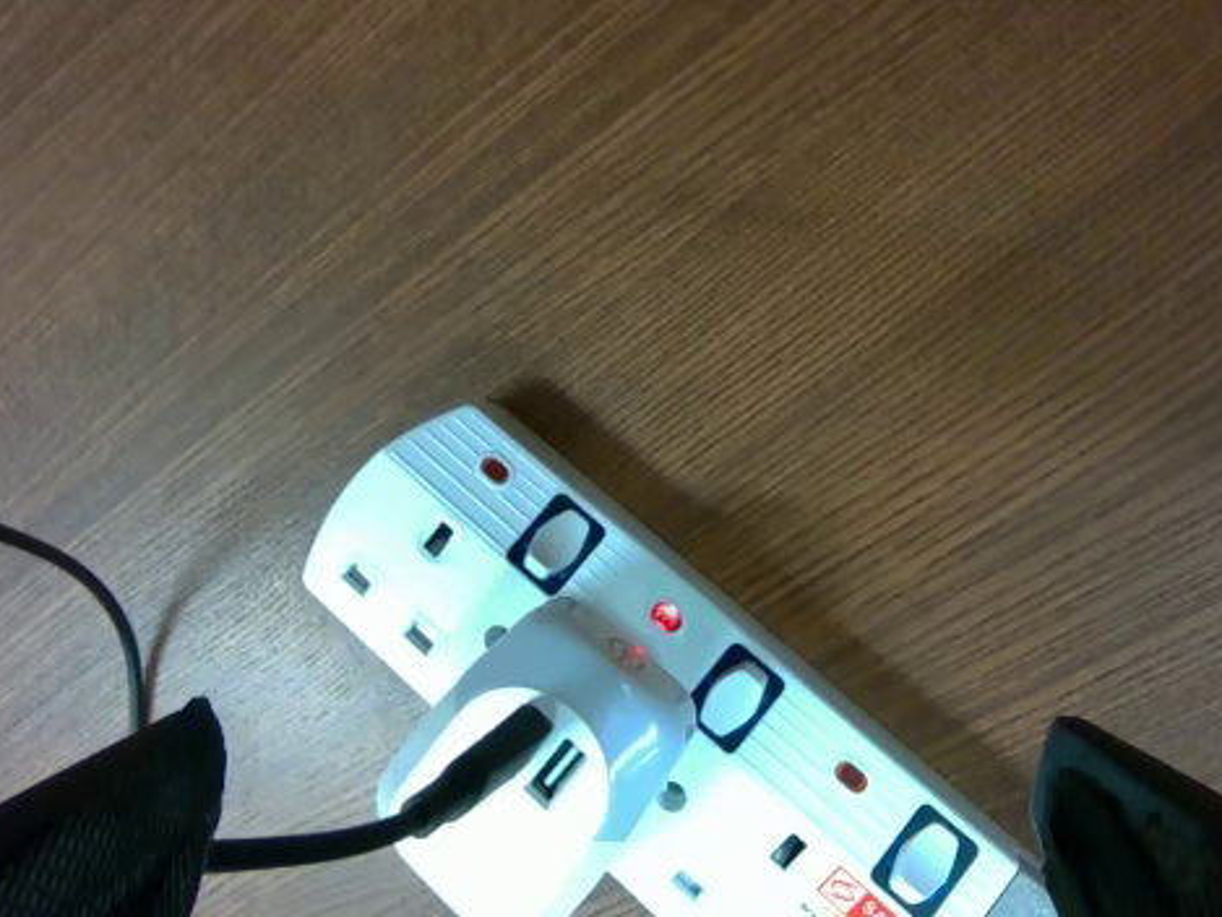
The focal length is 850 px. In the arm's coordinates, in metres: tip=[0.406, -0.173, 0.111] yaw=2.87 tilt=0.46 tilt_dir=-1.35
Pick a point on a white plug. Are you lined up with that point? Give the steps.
White plug: pixel (551, 754)
Spot straight below the gripper: (743, 572)
Gap right in the image ≈ -0.031 m
Gap up in the image ≈ -0.027 m
Image right, in the arm's axes = (cos(yaw), sin(yaw)) = (cos(2.87), sin(2.87)) = (-0.963, 0.268)
Image up, in the arm's axes = (-sin(yaw), cos(yaw)) = (-0.268, -0.963)
Move = gap right · image right + gap up · image up = -0.031 · (-0.963, 0.268) + (-0.027) · (-0.268, -0.963) = (0.037, 0.018) m
Goal = tip + move = (0.406, -0.173) + (0.037, 0.018) = (0.443, -0.155) m
Distance to move = √(0.037² + 0.018²) = 0.041 m
Lined up (within 0.02 m)? 0.041 ≥ 0.02, so no
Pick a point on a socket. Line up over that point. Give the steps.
Socket: pixel (665, 618)
Spot straight below the gripper: (743, 572)
Gap right in the image ≈ -0.016 m
Gap up in the image ≈ -0.009 m
Image right, in the arm's axes = (cos(yaw), sin(yaw)) = (cos(2.87), sin(2.87)) = (-0.963, 0.268)
Image up, in the arm's axes = (-sin(yaw), cos(yaw)) = (-0.268, -0.963)
Move = gap right · image right + gap up · image up = -0.016 · (-0.963, 0.268) + (-0.009) · (-0.268, -0.963) = (0.018, 0.004) m
Goal = tip + move = (0.406, -0.173) + (0.018, 0.004) = (0.424, -0.169) m
Distance to move = √(0.018² + 0.004²) = 0.018 m
Lined up before the move (within 0.02 m)? 0.018 < 0.02, so yes
